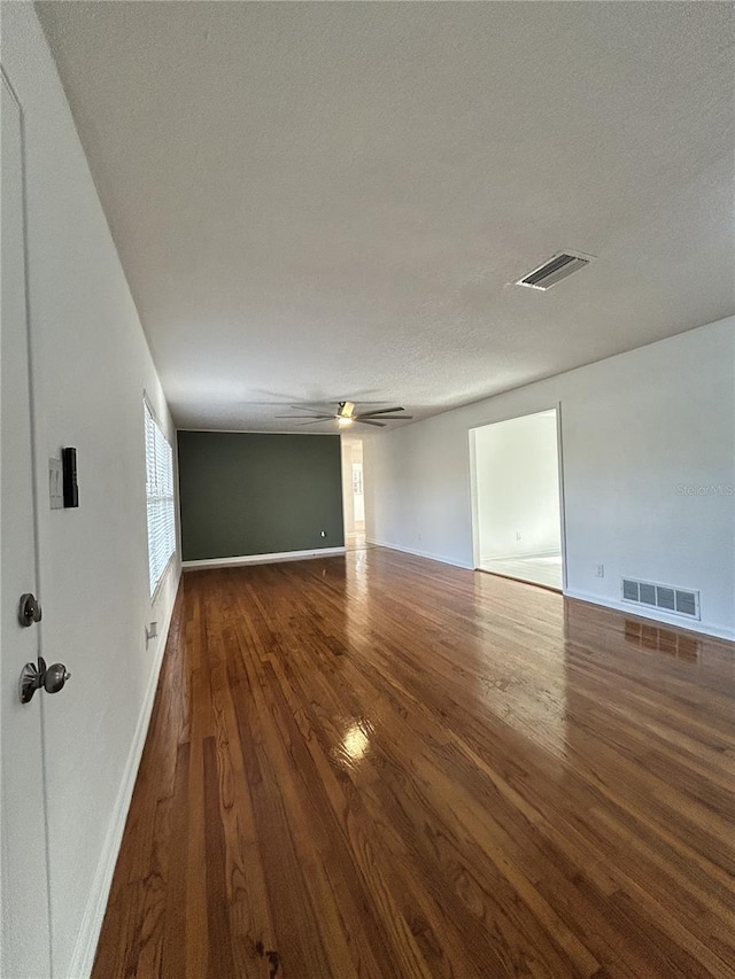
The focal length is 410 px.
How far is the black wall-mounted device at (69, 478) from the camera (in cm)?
116.9
